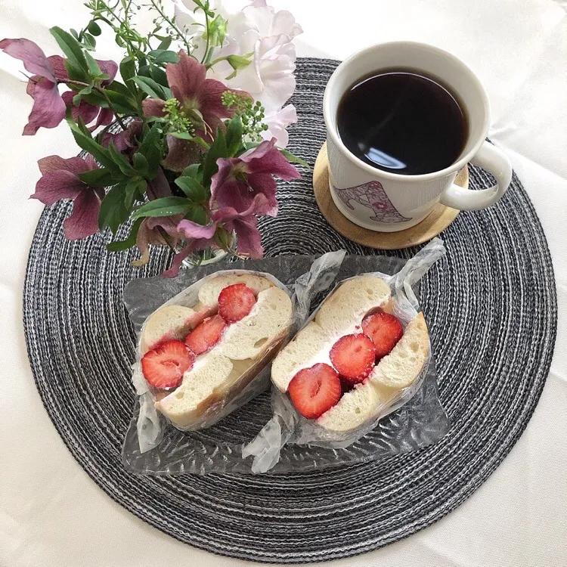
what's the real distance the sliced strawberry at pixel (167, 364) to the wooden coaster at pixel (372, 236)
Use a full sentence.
Measured point to point, the sliced strawberry at pixel (167, 364) and the wooden coaster at pixel (372, 236) are 15.4 cm apart.
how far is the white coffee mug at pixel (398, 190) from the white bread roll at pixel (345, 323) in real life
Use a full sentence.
The real-world distance between the white bread roll at pixel (345, 323) and the white coffee mug at pixel (398, 190) is approximately 9.1 cm.
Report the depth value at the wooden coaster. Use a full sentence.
The distance from the camera to the wooden coaster is 55.9 cm.
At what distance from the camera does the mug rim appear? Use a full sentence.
The camera depth at the mug rim is 47.5 cm.
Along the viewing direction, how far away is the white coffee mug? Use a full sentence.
The white coffee mug is at a depth of 48.6 cm.
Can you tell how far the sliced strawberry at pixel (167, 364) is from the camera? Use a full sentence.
From the viewpoint of this photo, the sliced strawberry at pixel (167, 364) is 51.5 cm away.
